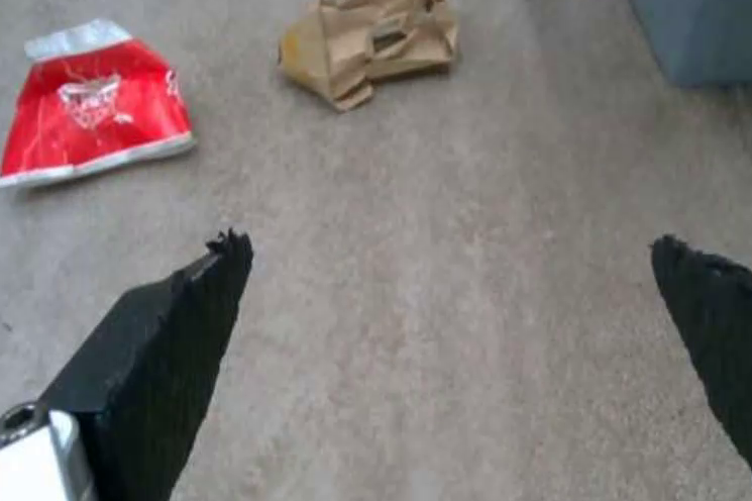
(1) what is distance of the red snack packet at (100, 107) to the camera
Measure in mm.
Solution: The camera is 426 mm from the red snack packet at (100, 107).
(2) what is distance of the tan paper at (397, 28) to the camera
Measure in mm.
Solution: The camera is 470 mm from the tan paper at (397, 28).
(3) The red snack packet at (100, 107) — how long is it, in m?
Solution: Approximately 0.140 m.
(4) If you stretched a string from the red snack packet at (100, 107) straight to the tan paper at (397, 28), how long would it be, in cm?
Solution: Roughly 27.0 cm.
